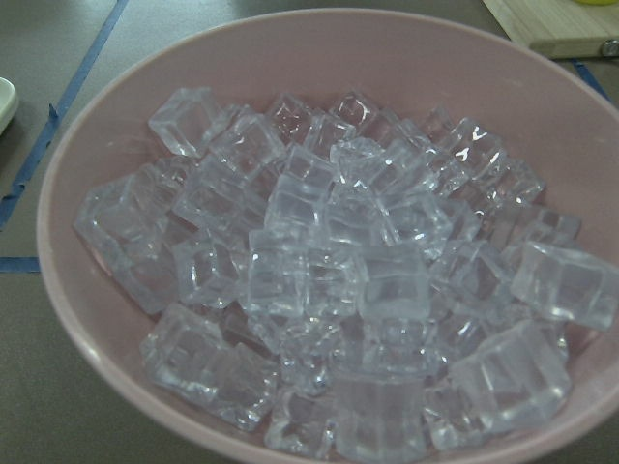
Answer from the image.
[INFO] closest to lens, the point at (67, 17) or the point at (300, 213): the point at (300, 213)
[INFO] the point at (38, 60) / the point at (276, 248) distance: 326 millimeters
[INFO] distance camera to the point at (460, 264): 169 millimeters
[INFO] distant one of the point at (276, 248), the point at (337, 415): the point at (276, 248)
